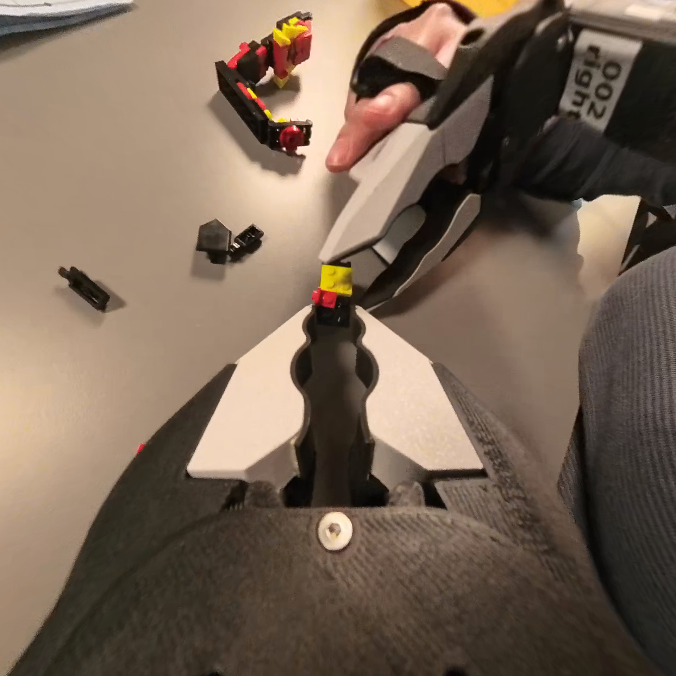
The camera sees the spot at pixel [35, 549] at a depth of 9.5 cm.
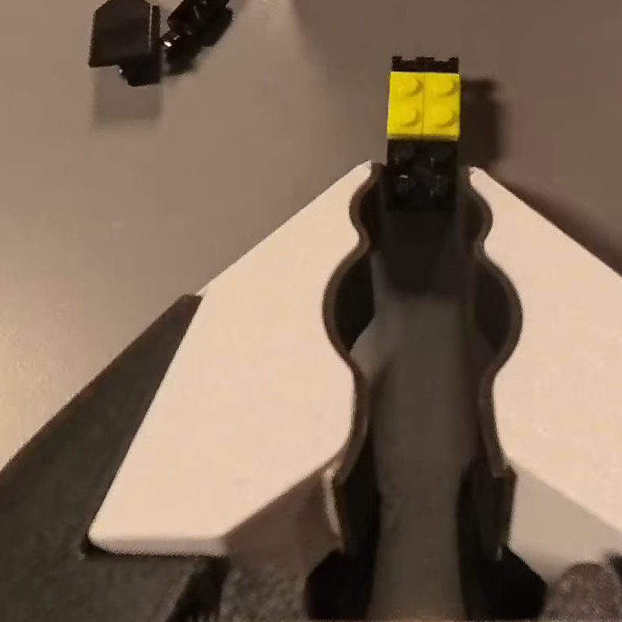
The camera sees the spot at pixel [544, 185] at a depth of 14.6 cm.
